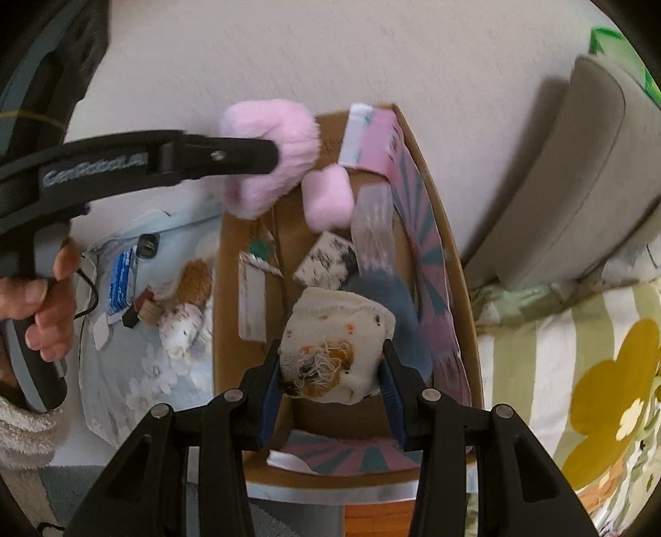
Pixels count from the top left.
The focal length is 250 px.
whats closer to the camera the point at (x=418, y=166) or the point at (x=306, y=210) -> Measured from the camera, the closer of the point at (x=418, y=166) and the point at (x=306, y=210) is the point at (x=418, y=166).
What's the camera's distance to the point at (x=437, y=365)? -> The picture puts the point at (x=437, y=365) at a depth of 0.161 m.
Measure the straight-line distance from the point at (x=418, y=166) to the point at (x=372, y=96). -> The actual distance between the point at (x=418, y=166) and the point at (x=372, y=96) is close to 0.102 m.
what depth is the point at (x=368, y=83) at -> The point at (x=368, y=83) appears at a camera distance of 0.189 m.
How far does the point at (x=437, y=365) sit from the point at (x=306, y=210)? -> Between the point at (x=306, y=210) and the point at (x=437, y=365), the distance is 0.183 m.
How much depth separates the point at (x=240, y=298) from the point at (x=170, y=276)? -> In this image, the point at (x=170, y=276) is behind the point at (x=240, y=298) by roughly 0.129 m.
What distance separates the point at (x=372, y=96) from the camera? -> By my estimate, the point at (x=372, y=96) is 0.202 m from the camera.
